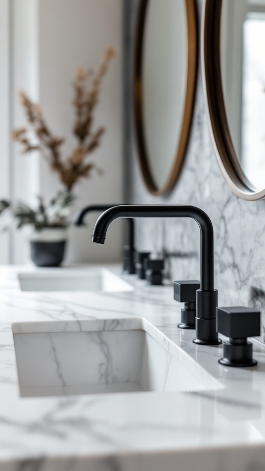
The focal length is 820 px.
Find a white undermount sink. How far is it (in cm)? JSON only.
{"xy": [102, 358], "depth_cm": 145.2}
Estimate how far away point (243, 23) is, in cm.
140.3
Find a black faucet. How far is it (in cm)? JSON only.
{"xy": [206, 257], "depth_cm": 128.4}
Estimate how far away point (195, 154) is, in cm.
169.6
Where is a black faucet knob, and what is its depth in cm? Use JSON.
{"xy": [238, 334], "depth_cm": 117.7}
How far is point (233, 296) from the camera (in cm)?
145.8
